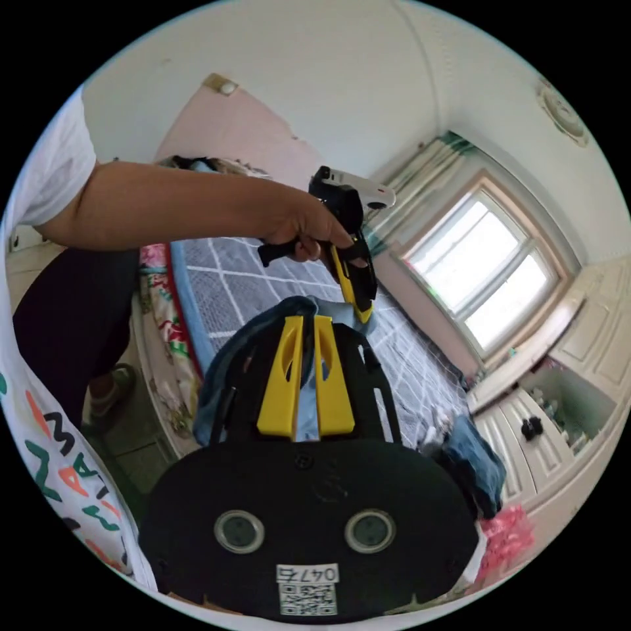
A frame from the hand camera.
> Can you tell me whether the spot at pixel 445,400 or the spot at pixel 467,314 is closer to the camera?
The spot at pixel 445,400 sits closer.
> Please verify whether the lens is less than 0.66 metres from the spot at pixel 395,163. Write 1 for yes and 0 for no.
0
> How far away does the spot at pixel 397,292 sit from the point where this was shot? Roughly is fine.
2.0 metres or so.
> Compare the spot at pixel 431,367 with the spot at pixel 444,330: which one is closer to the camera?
The spot at pixel 431,367, it seems.
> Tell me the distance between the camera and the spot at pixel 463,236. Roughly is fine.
Depth: 1.7 metres.
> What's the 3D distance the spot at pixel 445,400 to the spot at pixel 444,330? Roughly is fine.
Roughly 1.0 metres.
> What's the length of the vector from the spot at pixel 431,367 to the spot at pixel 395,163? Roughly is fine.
approx 2.2 metres
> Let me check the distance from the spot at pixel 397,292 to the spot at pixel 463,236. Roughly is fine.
Just about 1.2 metres.
